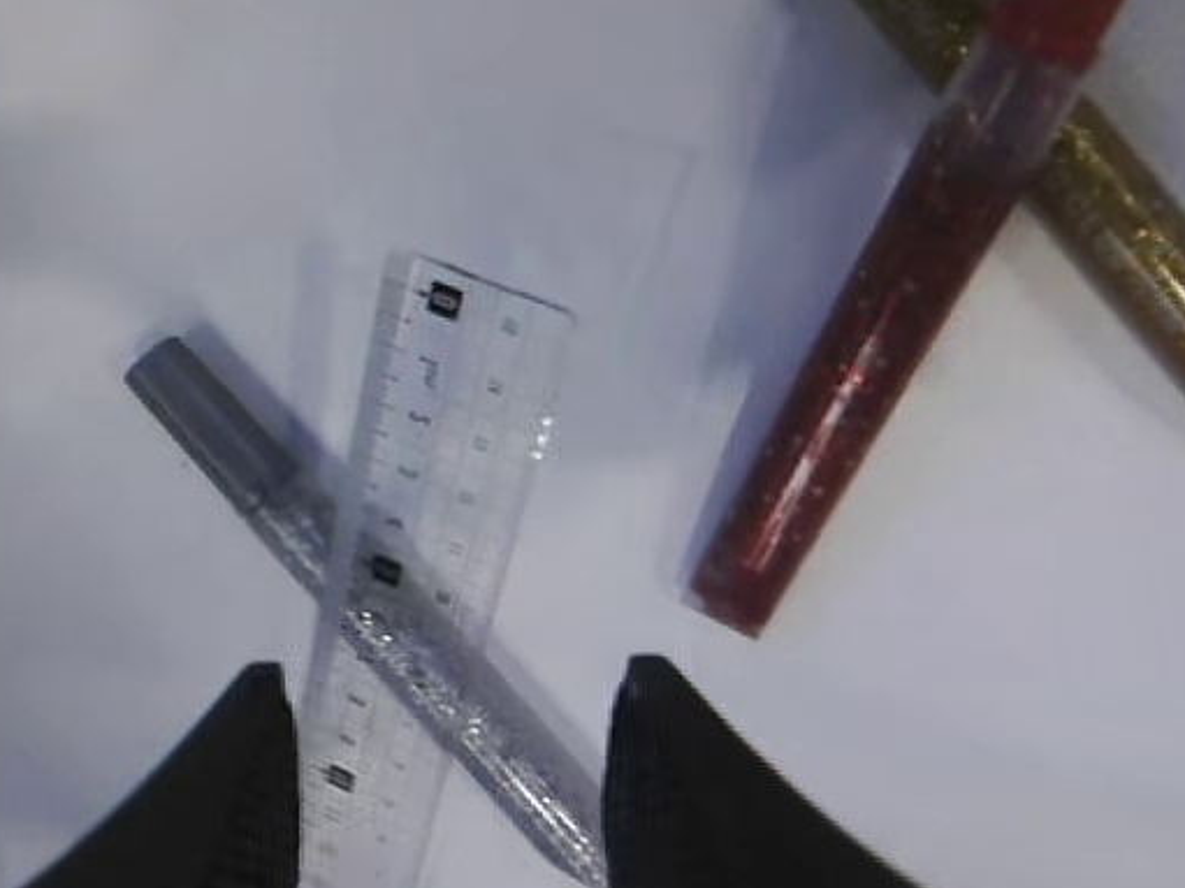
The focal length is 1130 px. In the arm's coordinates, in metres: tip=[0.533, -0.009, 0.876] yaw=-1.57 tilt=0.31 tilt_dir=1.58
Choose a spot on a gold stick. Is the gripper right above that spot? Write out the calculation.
Gold stick: pixel (1100, 184)
Where the gripper would land: (584, 408)
Gap right in the picture ≈ 0.068 m
Gap up in the picture ≈ 0.044 m
Picture right, in the arm's axes = (cos(yaw), sin(yaw)) = (cos(-1.57), sin(-1.57)) = (0.001, -1.000)
Picture up, in the arm's axes = (-sin(yaw), cos(yaw)) = (1.000, 0.001)
Move = gap right × picture right + gap up × picture up = 0.068 × (0.001, -1.000) + 0.044 × (1.000, 0.001) = (0.044, -0.068) m
Target = tip + move = (0.533, -0.009) + (0.044, -0.068) = (0.577, -0.077) m
Length of the move = √(0.044² + (-0.068)²) = 0.081 m
Lined up (within 0.02 m)? 0.081 ≥ 0.02, so no
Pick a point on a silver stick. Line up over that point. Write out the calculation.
Silver stick: pixel (288, 497)
Where the gripper would land: (584, 408)
Gap right in the picture ≈ -0.051 m
Gap up in the picture ≈ -0.018 m
Picture right, in the arm's axes = (cos(yaw), sin(yaw)) = (cos(-1.57), sin(-1.57)) = (0.001, -1.000)
Picture up, in the arm's axes = (-sin(yaw), cos(yaw)) = (1.000, 0.001)
Move = gap right × picture right + gap up × picture up = -0.051 × (0.001, -1.000) + (-0.018) × (1.000, 0.001) = (-0.018, 0.051) m
Target = tip + move = (0.533, -0.009) + (-0.018, 0.051) = (0.515, 0.042) m
Length of the move = √((-0.018)² + 0.051²) = 0.054 m
Lined up before the move (within 0.02 m)? 0.054 ≥ 0.02, so no
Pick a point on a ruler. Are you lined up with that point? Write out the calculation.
Ruler: pixel (427, 543)
Where the gripper would land: (584, 408)
Gap right in the picture ≈ -0.027 m
Gap up in the picture ≈ -0.029 m
Picture right, in the arm's axes = (cos(yaw), sin(yaw)) = (cos(-1.57), sin(-1.57)) = (0.001, -1.000)
Picture up, in the arm's axes = (-sin(yaw), cos(yaw)) = (1.000, 0.001)
Move = gap right × picture right + gap up × picture up = -0.027 × (0.001, -1.000) + (-0.029) × (1.000, 0.001) = (-0.029, 0.027) m
Target = tip + move = (0.533, -0.009) + (-0.029, 0.027) = (0.504, 0.018) m
Length of the move = √((-0.029)² + 0.027²) = 0.040 m
Lined up (within 0.02 m)? 0.040 ≥ 0.02, so no
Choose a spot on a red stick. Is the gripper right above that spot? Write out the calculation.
Red stick: pixel (914, 311)
Where the gripper would land: (584, 408)
Gap right in the picture ≈ 0.047 m
Gap up in the picture ≈ 0.027 m
Picture right, in the arm's axes = (cos(yaw), sin(yaw)) = (cos(-1.57), sin(-1.57)) = (0.001, -1.000)
Picture up, in the arm's axes = (-sin(yaw), cos(yaw)) = (1.000, 0.001)
Move = gap right × picture right + gap up × picture up = 0.047 × (0.001, -1.000) + 0.027 × (1.000, 0.001) = (0.027, -0.047) m
Target = tip + move = (0.533, -0.009) + (0.027, -0.047) = (0.560, -0.056) m
Length of the move = √(0.027² + (-0.047)²) = 0.054 m
Lined up (within 0.02 m)? 0.054 ≥ 0.02, so no
